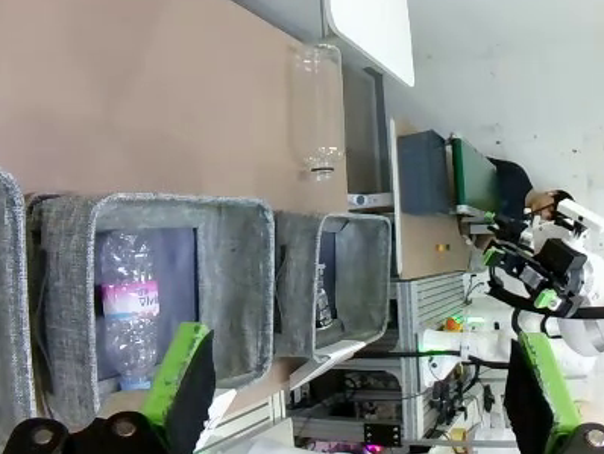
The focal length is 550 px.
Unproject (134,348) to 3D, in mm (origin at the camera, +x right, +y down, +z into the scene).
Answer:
(-171, 124, 535)

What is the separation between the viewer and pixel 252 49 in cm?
83.0

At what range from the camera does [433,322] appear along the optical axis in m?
2.227

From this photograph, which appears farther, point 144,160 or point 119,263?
point 144,160

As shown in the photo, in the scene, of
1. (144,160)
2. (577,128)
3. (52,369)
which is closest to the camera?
(52,369)

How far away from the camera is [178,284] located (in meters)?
0.653

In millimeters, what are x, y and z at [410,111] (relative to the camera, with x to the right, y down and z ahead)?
(729, -775, 3600)

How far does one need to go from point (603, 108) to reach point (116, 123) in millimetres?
3183

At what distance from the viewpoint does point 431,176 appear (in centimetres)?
230.3

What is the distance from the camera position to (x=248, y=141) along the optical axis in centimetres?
81.1

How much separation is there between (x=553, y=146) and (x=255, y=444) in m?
2.852

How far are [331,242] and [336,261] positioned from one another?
40 mm

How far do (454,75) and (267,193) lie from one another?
2.904m

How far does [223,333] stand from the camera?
68.7 cm

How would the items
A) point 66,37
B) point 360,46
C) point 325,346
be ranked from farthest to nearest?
point 360,46, point 325,346, point 66,37

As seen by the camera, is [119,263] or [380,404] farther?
[380,404]

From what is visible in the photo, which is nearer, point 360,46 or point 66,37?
point 66,37

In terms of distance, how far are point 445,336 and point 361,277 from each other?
1245 millimetres

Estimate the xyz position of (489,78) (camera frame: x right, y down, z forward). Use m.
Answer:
(1.193, -0.945, 3.283)

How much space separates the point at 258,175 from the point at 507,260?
392mm

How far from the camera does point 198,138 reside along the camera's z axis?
0.709 metres

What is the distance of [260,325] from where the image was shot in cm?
67.4

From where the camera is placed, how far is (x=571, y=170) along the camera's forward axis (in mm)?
3097
